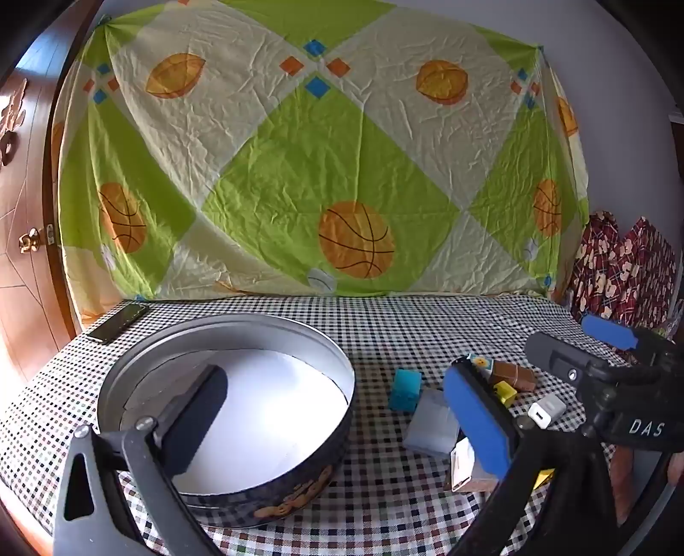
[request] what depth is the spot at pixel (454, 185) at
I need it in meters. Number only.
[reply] 0.480
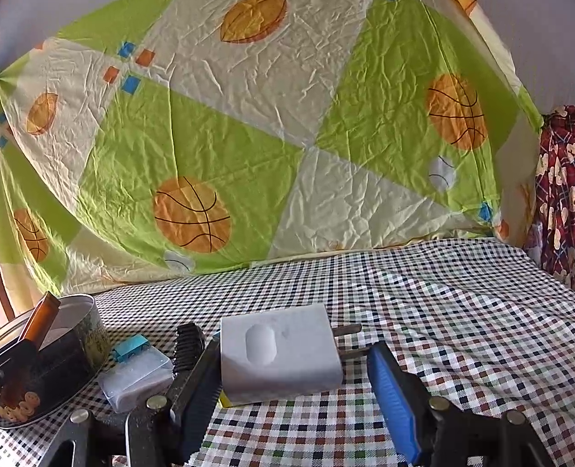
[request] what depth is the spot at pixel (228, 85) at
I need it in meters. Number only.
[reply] 0.461
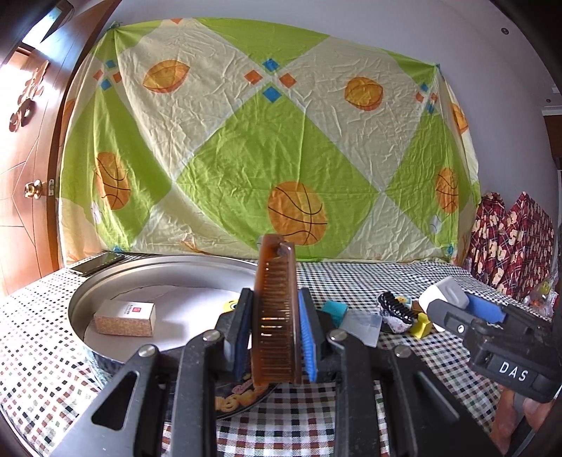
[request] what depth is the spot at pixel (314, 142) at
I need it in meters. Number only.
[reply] 0.492
